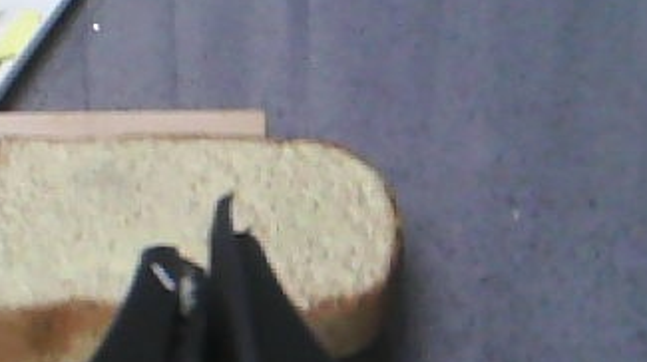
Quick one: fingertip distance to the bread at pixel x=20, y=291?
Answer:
6.9 inches.
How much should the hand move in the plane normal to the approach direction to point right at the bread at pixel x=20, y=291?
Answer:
Left: 2.0 inches, down: 3.6 inches.
